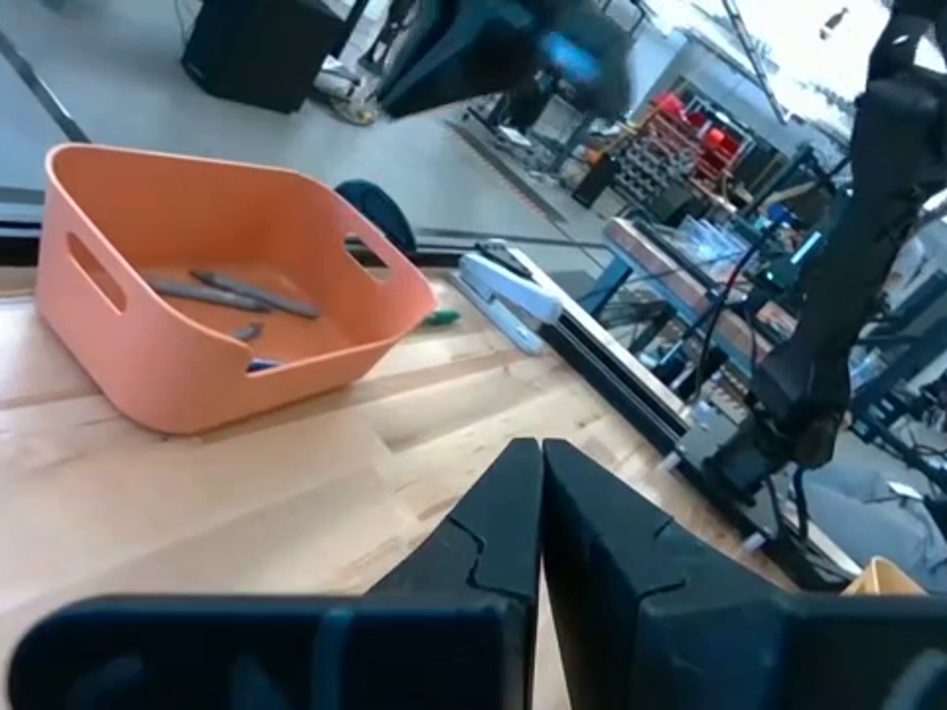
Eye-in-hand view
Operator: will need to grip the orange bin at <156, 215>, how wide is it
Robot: 20.6 cm
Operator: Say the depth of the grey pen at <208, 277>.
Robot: 41.5 cm
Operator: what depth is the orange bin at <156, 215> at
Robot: 37.0 cm
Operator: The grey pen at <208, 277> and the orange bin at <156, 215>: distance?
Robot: 5.5 cm
